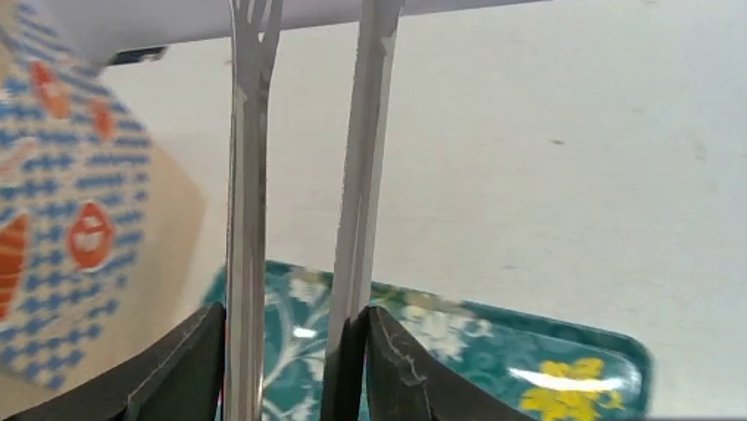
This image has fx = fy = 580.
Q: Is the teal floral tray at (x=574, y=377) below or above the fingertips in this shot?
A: below
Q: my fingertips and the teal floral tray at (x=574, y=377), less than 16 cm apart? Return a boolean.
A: false
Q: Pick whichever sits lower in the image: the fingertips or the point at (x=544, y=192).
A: the fingertips
